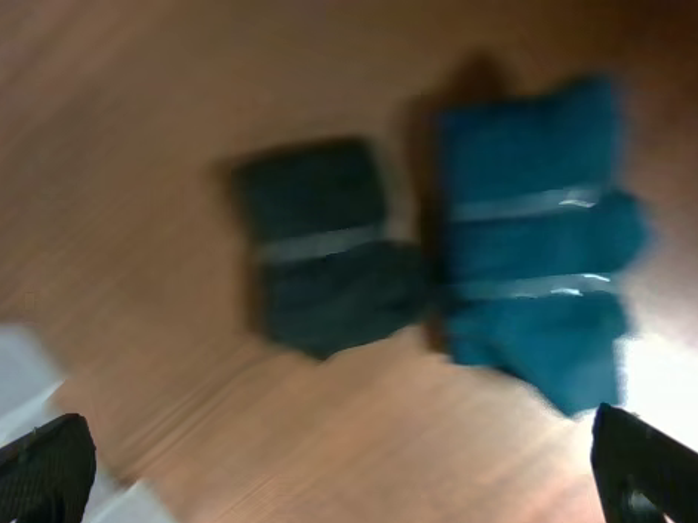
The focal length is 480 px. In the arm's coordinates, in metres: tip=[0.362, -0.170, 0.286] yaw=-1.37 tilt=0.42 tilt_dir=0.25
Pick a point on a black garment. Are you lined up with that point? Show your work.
Black garment: pixel (347, 288)
Going straight down, the gripper lands at: (331, 309)
Offset right in the image ~ 0.011 m
Offset up in the image ~ 0.016 m
Image right, in the arm's axes = (cos(yaw), sin(yaw)) = (cos(-1.37), sin(-1.37)) = (0.199, -0.980)
Image up, in the arm's axes = (-sin(yaw), cos(yaw)) = (0.980, 0.199)
Move = offset right * image right + offset up * image up = 0.011 * (0.199, -0.980) + 0.016 * (0.980, 0.199) = (0.018, -0.008) m
Goal = tip + move = (0.362, -0.170) + (0.018, -0.008) = (0.380, -0.178) m
Length of the move = sqrt(0.018**2 + (-0.008)**2) = 0.01970 m
Lined up (within 0.02 m)? 0.01970 < 0.02, so yes
